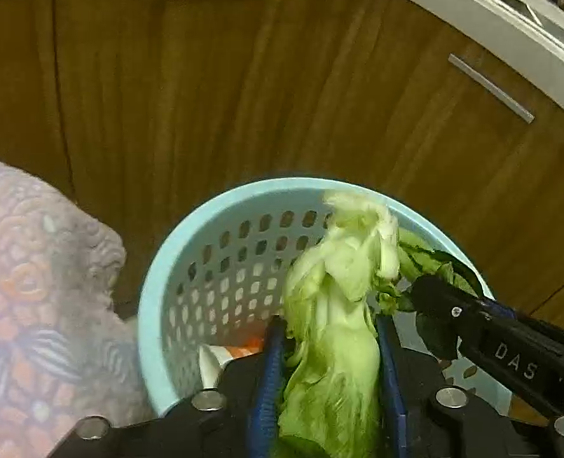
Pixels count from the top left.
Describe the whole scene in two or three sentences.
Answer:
A black gripper holds a pale green leafy vegetable piece over a light blue perforated basket that has some scraps inside. Behind the basket are brown wood-grain cabinet fronts, one with a metal handle, below a light countertop. Patterned fabric in pale pink and grey tones fills the left side.
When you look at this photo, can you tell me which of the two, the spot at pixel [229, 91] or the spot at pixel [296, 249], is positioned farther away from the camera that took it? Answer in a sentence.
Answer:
Checking the spot at pixel [229, 91] against the spot at pixel [296, 249], the farther from the camera turns out to be the spot at pixel [229, 91].
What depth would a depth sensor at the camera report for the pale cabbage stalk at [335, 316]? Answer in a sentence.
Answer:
The pale cabbage stalk at [335, 316] appears at a camera distance of 10.3 centimetres.
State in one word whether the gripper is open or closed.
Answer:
Closed
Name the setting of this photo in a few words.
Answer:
A kitchen, by wood-grain cabinets
